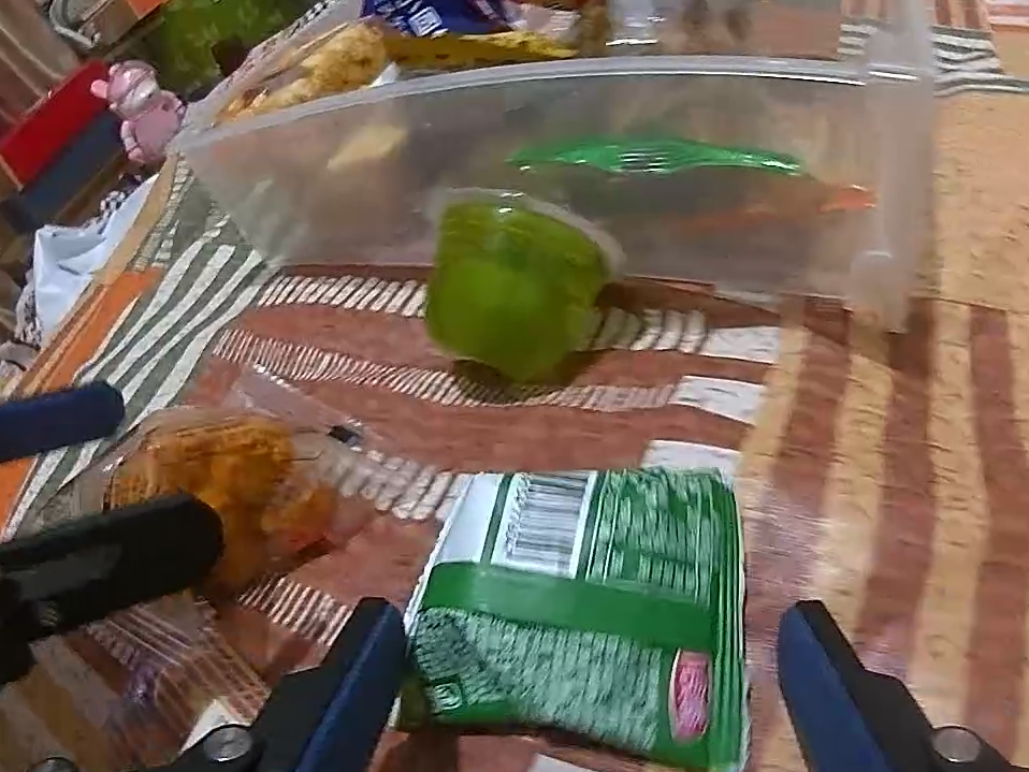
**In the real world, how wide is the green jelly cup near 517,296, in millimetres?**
A grasp on the green jelly cup near 517,296 requires a jaw opening of about 50 millimeters.

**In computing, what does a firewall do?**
A firewall monitors network traffic and blocks connections that its rules do not allow.

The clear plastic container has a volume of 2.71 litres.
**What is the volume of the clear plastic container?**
The clear plastic container has a volume of 2.71 litres.

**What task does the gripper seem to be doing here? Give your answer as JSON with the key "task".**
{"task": "picking up a packet lying on the cloth, perhaps to put it in the clear plastic container"}

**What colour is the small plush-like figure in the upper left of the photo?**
Pink

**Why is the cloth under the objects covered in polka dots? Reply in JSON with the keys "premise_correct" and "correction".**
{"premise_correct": false, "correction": "The cloth has stripes, not polka dots."}

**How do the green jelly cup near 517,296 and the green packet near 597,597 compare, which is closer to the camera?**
From the camera's viewpoint, the closer of the green jelly cup near 517,296 and the green packet near 597,597 is the green packet.

